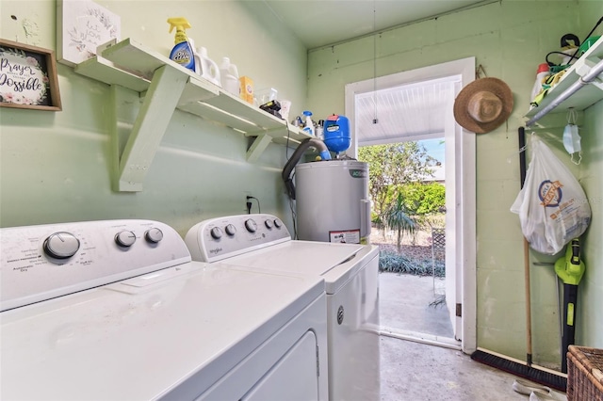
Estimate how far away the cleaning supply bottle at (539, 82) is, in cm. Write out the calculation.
Endpoints: (542, 62), (531, 103)
Actual span: about 27.2 cm
Apparent span = sqrt((542 - 531)^2 + (103 - 62)^2) = 42 px
Focal length: about 270 px
Distance from the camera = focal length * actual span / apparent span = 270 * 27.2 / 42 = 174.9 cm
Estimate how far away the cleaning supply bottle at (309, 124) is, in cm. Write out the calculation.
Endpoints: (309, 110), (310, 135)
Actual span: about 18.3 cm
Apparent span = sqrt((310 - 309)^2 + (135 - 110)^2) = 25 px
Distance from the camera = focal length * actual span / apparent span = 270 * 18.3 / 25 = 197.6 cm
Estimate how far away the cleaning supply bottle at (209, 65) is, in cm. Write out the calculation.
Endpoints: (200, 47), (220, 86)
Actual span: about 18.9 cm
Apparent span = sqrt((220 - 200)^2 + (86 - 47)^2) = 44 px
Distance from the camera = focal length * actual span / apparent span = 270 * 18.9 / 44 = 116.0 cm
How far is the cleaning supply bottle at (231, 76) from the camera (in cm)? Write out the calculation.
Endpoints: (229, 58), (230, 93)
Actual span: about 17.0 cm
Apparent span = sqrt((230 - 229)^2 + (93 - 58)^2) = 35 px
Distance from the camera = focal length * actual span / apparent span = 270 * 17.0 / 35 = 131.1 cm
